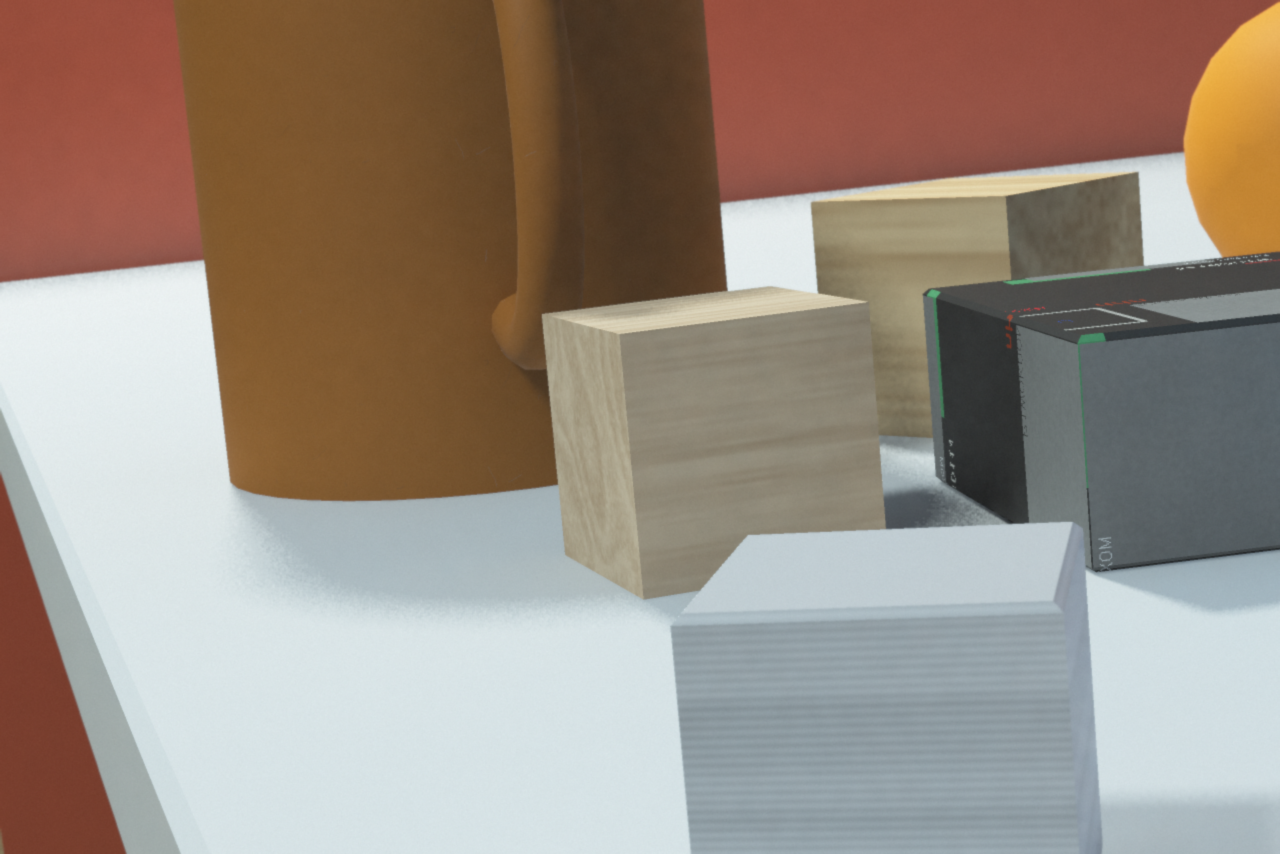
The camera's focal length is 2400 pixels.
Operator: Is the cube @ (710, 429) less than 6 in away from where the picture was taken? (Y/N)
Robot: N.
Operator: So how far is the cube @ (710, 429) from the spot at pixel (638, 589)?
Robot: 0.9 in.
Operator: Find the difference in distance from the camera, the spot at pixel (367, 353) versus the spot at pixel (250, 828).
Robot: 6.4 in.
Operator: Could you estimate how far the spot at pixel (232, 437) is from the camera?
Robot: 16.2 in.
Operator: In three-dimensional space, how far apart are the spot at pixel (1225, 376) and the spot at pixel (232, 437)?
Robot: 7.3 in.
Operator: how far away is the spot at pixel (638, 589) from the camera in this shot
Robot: 11.9 in.
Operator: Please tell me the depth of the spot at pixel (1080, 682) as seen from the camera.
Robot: 7.0 in.
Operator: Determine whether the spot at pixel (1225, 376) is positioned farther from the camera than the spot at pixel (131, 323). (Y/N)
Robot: N.
